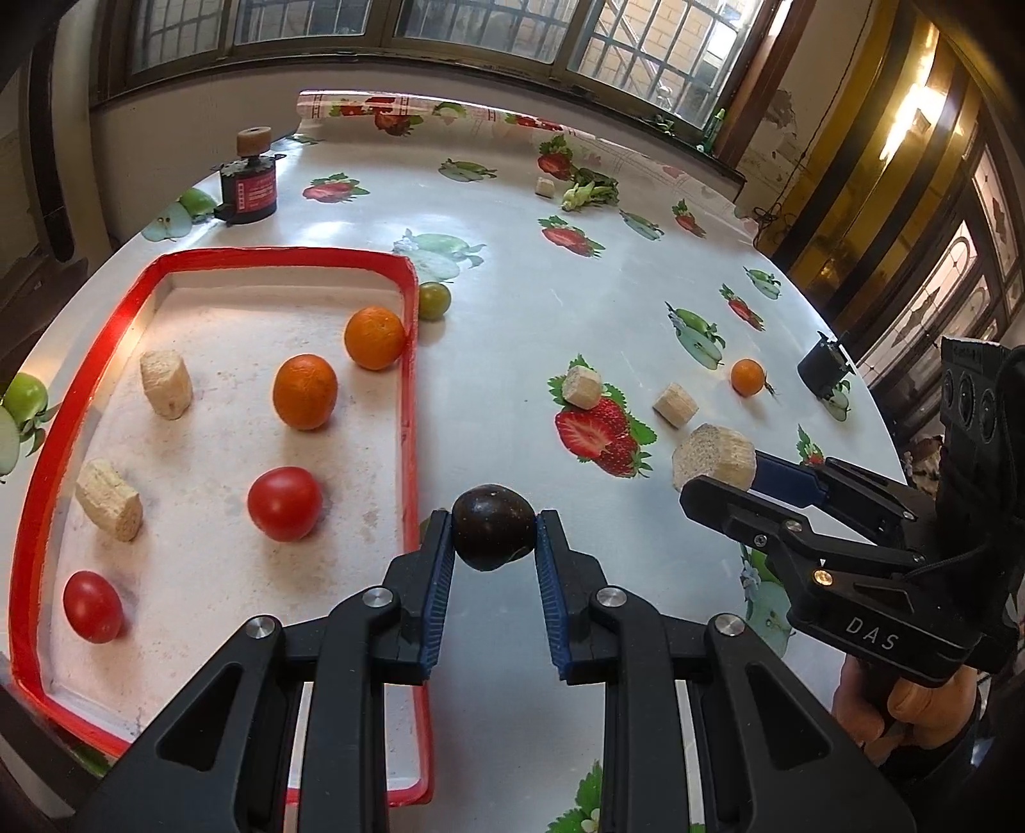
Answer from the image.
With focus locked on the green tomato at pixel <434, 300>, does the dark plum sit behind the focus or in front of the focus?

In front of the focus

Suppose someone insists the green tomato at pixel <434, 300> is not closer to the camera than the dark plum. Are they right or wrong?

Right

